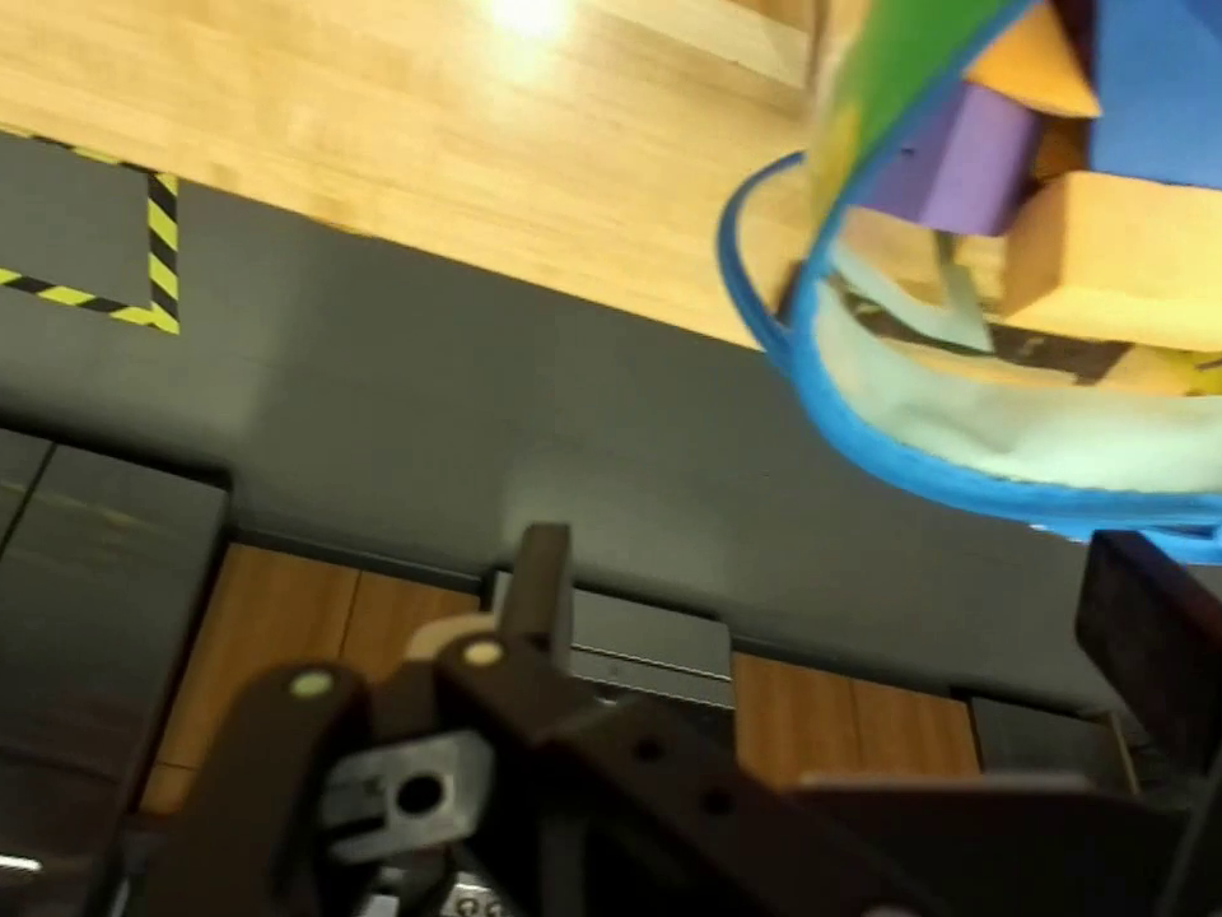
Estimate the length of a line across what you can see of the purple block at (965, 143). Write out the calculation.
Physical size ≈ 4.2 cm
Endpoints: (930, 227), (989, 90)
Size in the image = √((989 - 930)² + (227 - 90)²) = 149 px
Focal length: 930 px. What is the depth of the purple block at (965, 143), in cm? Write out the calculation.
Distance = focal length × physical size / size in the image = 930 × 4.2 / 149 = 26.2 cm
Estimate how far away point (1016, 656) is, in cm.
317.3
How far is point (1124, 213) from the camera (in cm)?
26.6
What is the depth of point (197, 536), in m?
2.287
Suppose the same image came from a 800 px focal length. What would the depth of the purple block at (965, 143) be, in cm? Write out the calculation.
Distance = focal length × physical size / size in the image = 800 × 4.2 / 149 = 22.6 cm
